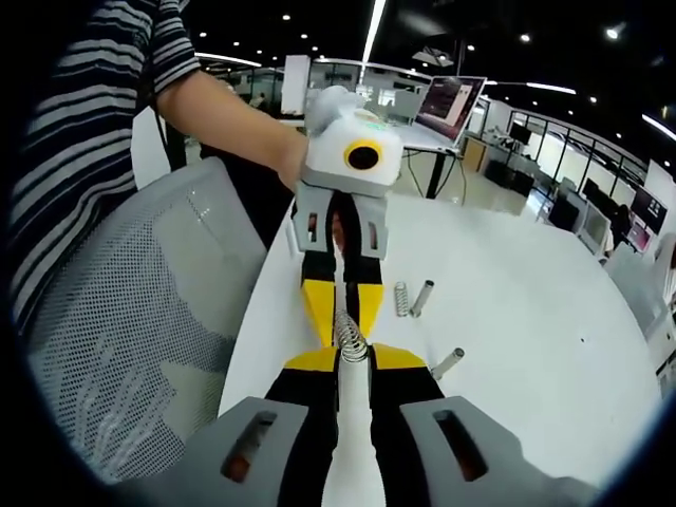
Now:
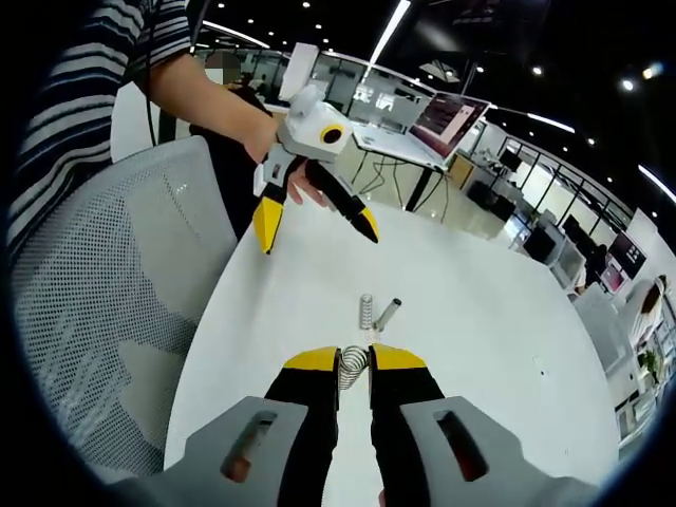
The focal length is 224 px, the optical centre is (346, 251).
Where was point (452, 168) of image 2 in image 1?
[466, 151]
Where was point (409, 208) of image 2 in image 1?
[429, 196]
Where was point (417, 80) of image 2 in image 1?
[413, 70]
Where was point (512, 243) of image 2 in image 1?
[537, 217]
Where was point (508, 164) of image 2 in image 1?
[519, 137]
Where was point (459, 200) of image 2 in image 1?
[478, 181]
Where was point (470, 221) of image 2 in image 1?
[492, 201]
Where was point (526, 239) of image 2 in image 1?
[550, 210]
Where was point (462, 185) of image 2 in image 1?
[478, 167]
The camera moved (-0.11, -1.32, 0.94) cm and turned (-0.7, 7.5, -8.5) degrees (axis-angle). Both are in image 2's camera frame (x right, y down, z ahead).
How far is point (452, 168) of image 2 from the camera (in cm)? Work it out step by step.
In image 1: (466, 151)
Lens distortion: too large to triangulate
Estimated depth ≈ 431.3 cm
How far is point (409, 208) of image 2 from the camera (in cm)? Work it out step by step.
In image 1: (429, 196)
Lens distortion: small
Without the rotation = (429, 196) rotated by (0.7, -7.5, 8.5) degrees = (404, 206)
Disparity in x = 404 − 409 = -5 px, too small to triangulate
Estimated depth ≈ 86.0 cm
